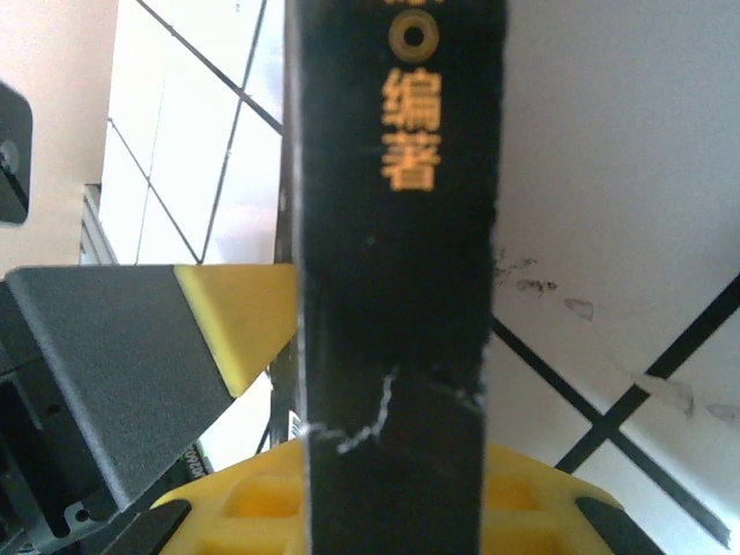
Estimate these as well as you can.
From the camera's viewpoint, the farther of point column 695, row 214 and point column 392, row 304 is point column 695, row 214.
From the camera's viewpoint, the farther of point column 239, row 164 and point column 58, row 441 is point column 239, row 164.
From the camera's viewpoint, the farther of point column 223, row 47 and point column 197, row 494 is point column 223, row 47.
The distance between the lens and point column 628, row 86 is 9.5 cm.
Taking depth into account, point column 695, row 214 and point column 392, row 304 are 7.4 cm apart.
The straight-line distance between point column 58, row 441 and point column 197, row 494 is 7.4 cm.
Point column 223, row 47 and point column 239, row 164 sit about 6.0 cm from each other.
